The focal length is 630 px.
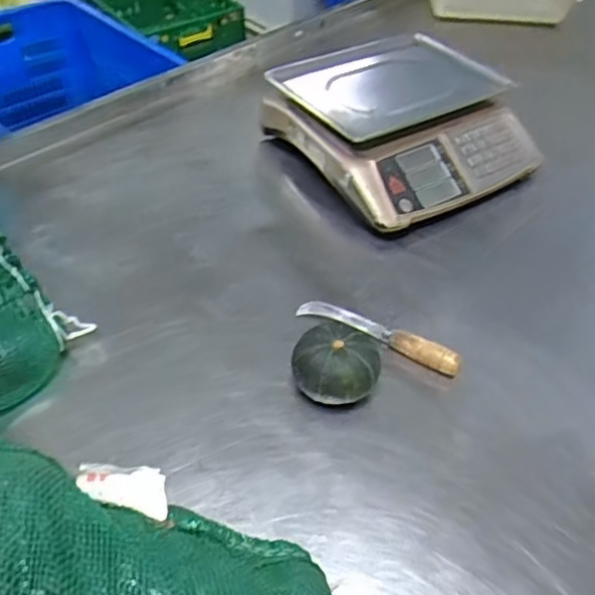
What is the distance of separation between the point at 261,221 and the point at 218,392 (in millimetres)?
313

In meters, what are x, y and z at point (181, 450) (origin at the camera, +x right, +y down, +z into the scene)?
(-0.120, 0.159, 0.653)

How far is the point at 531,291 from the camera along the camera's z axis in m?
0.816

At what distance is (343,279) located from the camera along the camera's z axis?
83.1 centimetres

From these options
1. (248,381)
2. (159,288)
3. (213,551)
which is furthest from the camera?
(159,288)

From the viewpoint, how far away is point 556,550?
58.6 cm

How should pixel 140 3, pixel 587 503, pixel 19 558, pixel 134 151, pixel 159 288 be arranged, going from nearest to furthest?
pixel 19 558
pixel 587 503
pixel 159 288
pixel 134 151
pixel 140 3

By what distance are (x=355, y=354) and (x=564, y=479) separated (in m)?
0.245

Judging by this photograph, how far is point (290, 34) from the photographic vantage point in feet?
4.256

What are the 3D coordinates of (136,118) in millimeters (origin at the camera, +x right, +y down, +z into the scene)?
(-266, -296, 1038)

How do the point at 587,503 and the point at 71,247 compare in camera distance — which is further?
the point at 71,247

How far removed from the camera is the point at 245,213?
935mm

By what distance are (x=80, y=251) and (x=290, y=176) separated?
1.158ft

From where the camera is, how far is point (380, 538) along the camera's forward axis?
0.596 m

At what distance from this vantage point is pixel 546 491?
2.055 ft

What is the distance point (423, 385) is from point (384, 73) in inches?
21.84

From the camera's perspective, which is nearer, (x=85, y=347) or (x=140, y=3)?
(x=85, y=347)

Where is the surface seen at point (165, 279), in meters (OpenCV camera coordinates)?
(-0.169, -0.022, 0.804)

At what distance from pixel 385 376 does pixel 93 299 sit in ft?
1.218

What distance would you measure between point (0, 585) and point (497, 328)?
0.588 meters

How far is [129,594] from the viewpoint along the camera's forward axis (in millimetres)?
416

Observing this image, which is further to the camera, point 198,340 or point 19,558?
point 198,340

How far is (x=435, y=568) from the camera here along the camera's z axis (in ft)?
1.877
